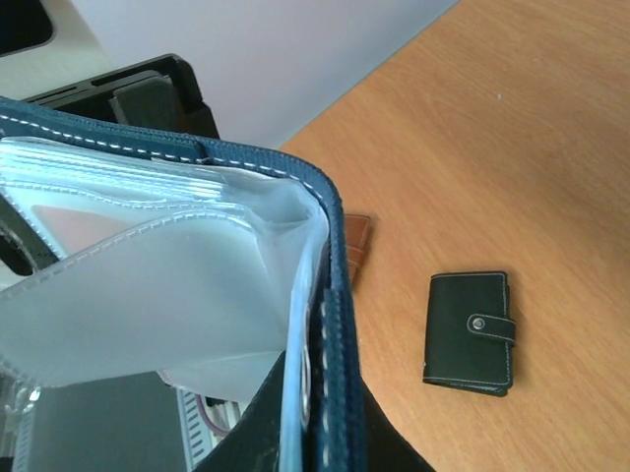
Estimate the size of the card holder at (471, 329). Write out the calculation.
Physical size ≈ 10.6 cm
Edges: (467, 389), (474, 273)
Size in pixels = √((474 - 467)² + (389 - 273)²) = 116 px
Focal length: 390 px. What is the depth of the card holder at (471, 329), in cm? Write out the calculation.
Depth = focal length · physical size / size in pixels = 390 · 10.6 / 116 = 35.6 cm
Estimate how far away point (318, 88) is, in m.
0.676
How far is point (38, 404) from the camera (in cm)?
68.7
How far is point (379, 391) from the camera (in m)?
0.388
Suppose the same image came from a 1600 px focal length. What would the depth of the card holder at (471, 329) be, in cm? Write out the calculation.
Depth = focal length · physical size / size in pixels = 1600 · 10.6 / 116 = 146.2 cm
